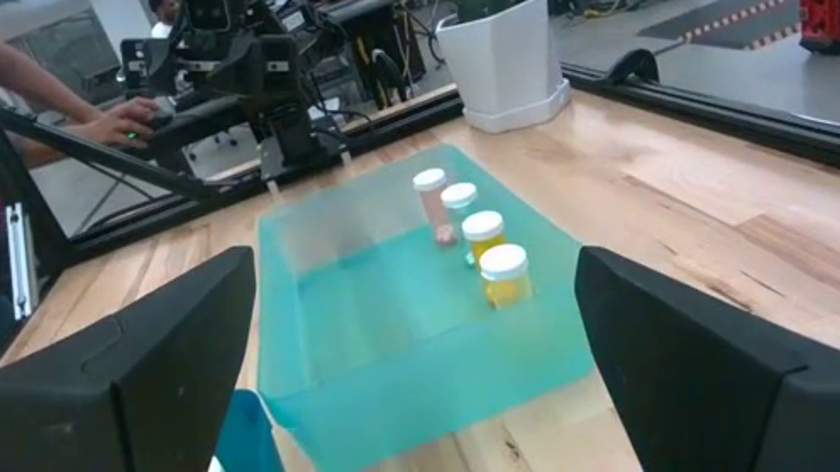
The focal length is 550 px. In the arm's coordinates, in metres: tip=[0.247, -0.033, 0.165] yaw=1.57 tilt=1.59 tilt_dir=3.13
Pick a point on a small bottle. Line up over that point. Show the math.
Small bottle: pixel (505, 261)
Going straight down, the gripper lands: below the image
Gap right in the image ≈ 0.036 m
Gap up in the image ≈ 0.182 m
Image right, in the arm's axes = (cos(yaw), sin(yaw)) = (cos(1.57), sin(1.57)) = (0.001, 1.000)
Image up, in the arm's axes = (-sin(yaw), cos(yaw)) = (-1.000, 0.001)
Move = gap right · image right + gap up · image up = 0.036 · (0.001, 1.000) + 0.182 · (-1.000, 0.001) = (-0.182, 0.036) m
Target = tip + move = (0.247, -0.033) + (-0.182, 0.036) = (0.065, 0.003) m
Distance to move = √((-0.182)² + 0.036²) = 0.186 m
Lined up before moving (within 0.02 m)? 0.186 ≥ 0.02, so no
